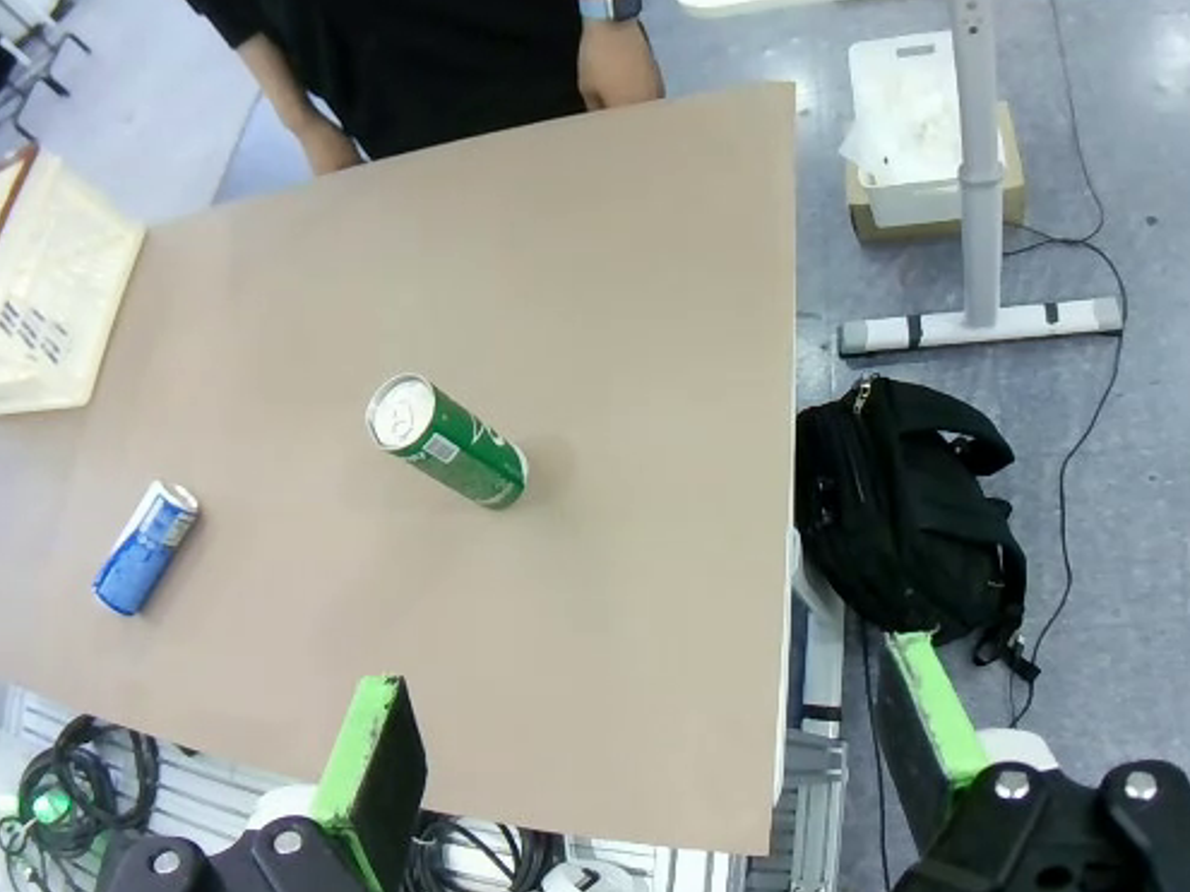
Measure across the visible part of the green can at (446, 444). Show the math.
Actual size ≈ 5.1 cm
Opposite edges: (429, 476), (467, 409)
Size in pixels = √((467 - 429)² + (476 - 409)²) = 77 px
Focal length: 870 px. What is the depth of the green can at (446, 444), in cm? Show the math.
Depth = focal length · actual size / size in pixels = 870 · 5.1 / 77 = 57.6 cm
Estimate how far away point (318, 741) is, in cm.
60.8
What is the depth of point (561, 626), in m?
0.585
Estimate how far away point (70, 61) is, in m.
3.915
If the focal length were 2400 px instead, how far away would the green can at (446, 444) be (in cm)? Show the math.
Depth = focal length · actual size / size in pixels = 2400 · 5.1 / 77 = 159.0 cm
